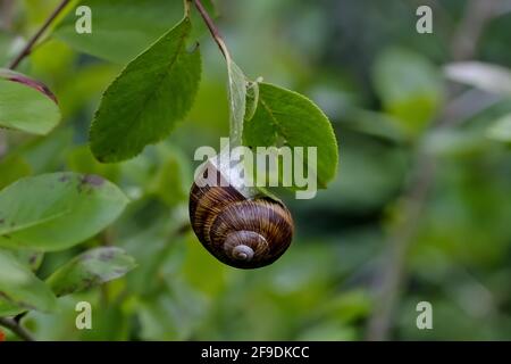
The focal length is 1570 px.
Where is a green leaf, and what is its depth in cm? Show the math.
Pixel: (147, 98)
Edges: (99, 159), (190, 23)
Span in the image = √((190 − 99)² + (159 − 23)²) = 164 px
Real span ≈ 5.4 cm
Distance = focal length × real span / span in the image = 1570 × 5.4 / 164 = 51.7 cm
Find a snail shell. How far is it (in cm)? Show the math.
Pixel: (240, 224)
Edges: (190, 200), (286, 248)
Span in the image = √((286 − 190)² + (248 − 200)²) = 107 px
Real span ≈ 3.4 cm
Distance = focal length × real span / span in the image = 1570 × 3.4 / 107 = 49.9 cm
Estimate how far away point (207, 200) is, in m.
0.50
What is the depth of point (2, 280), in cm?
47.3
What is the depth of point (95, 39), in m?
0.56
